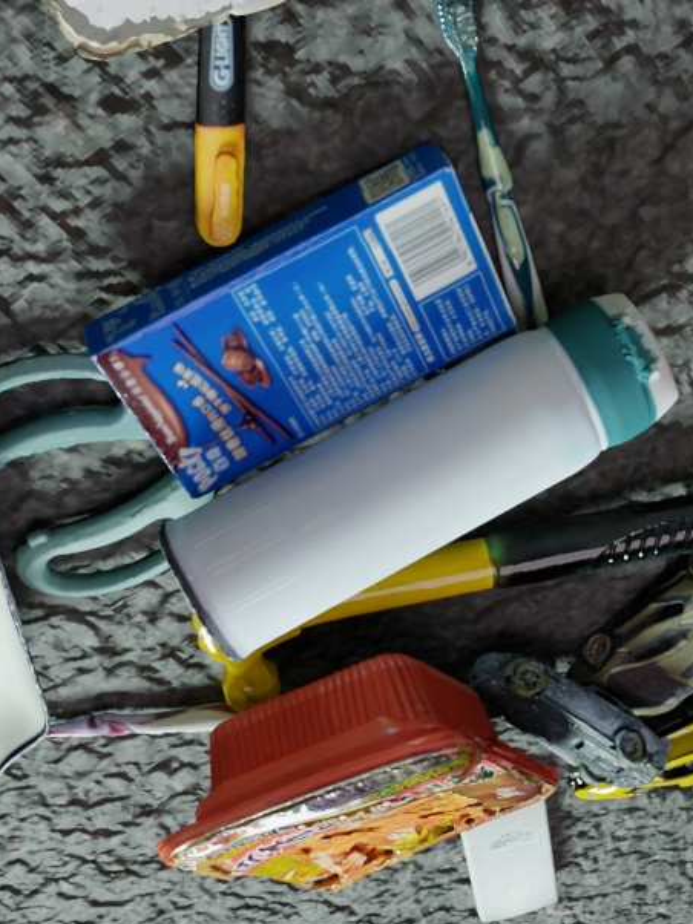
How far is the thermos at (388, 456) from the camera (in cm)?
60.1
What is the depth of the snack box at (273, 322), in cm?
57.2
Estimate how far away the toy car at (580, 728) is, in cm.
77.9
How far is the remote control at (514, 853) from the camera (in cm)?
90.6
